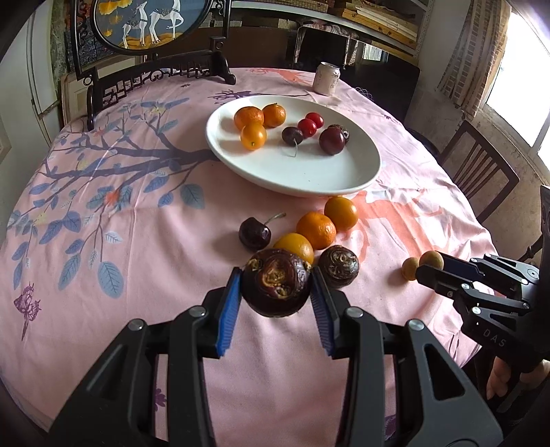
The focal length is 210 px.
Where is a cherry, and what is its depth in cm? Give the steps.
Position in the image: (254, 234)
Edge pixels: (246, 219), (271, 234)
Size in the image = sqrt((271 - 246)^2 + (234 - 219)^2) = 29 px
Actual size: about 2.6 cm
Distance = focal length * actual size / size in the image = 210 * 2.6 / 29 = 18.8 cm
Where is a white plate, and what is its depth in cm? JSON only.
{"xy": [292, 171], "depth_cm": 26.4}
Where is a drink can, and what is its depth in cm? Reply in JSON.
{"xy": [327, 78], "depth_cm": 46.2}
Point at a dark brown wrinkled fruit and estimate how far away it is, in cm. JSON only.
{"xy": [276, 289], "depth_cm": 10.4}
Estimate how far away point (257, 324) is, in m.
0.156
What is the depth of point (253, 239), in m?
0.184
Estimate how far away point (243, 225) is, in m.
0.189
